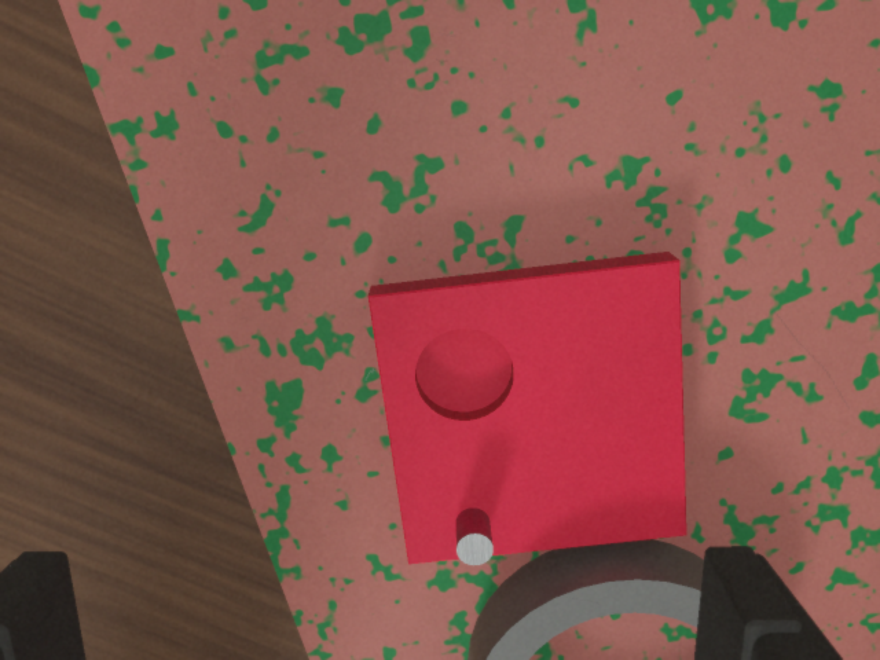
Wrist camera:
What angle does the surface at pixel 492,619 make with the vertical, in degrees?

Approximately 0°.

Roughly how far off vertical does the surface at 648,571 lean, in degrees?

Approximately 0°.

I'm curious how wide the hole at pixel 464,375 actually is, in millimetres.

Approximately 29 millimeters.

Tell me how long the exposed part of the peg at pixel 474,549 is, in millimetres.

Approximately 15 millimeters.

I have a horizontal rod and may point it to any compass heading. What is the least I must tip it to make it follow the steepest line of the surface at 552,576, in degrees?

Approximately 90°.

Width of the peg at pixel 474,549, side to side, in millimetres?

Approximately 11 millimeters.

